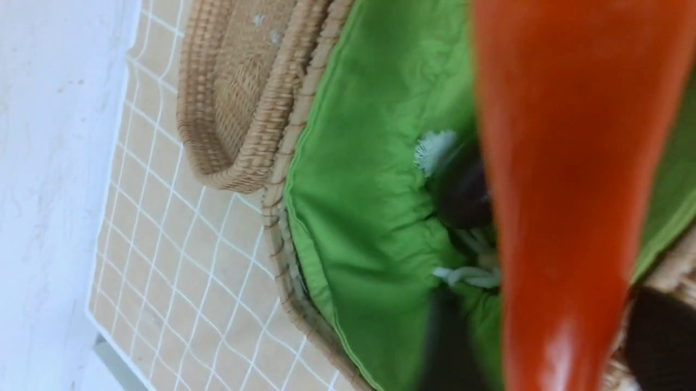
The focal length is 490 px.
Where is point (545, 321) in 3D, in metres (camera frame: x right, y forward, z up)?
(0.042, 0.107, -0.026)

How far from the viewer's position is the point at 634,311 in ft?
0.358

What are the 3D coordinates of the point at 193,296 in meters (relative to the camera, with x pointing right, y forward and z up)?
(-0.170, 0.528, -0.102)

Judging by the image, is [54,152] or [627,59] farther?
[54,152]

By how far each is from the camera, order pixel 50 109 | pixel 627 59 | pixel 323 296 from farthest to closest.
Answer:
pixel 50 109, pixel 323 296, pixel 627 59

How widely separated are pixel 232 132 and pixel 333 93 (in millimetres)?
209

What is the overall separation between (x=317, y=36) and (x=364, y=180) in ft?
0.254

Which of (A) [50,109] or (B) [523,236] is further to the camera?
(A) [50,109]

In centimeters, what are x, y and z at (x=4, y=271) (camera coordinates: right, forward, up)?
(-37.0, 52.4, -7.4)

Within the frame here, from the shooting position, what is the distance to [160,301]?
0.567 meters

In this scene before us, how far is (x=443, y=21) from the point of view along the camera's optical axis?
0.228 metres

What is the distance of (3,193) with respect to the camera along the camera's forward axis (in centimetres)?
47.8

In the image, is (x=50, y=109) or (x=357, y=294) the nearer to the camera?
(x=357, y=294)

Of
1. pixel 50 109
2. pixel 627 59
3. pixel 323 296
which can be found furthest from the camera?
pixel 50 109

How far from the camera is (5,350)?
57.9cm

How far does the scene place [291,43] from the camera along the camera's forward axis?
0.217 meters

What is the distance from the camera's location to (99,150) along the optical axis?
20.99 inches

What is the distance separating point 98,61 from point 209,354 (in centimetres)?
31.9

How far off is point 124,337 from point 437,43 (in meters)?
0.574

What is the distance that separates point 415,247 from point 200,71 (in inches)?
11.06

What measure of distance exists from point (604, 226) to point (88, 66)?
19.70 inches

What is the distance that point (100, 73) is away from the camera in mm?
487

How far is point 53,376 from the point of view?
657mm
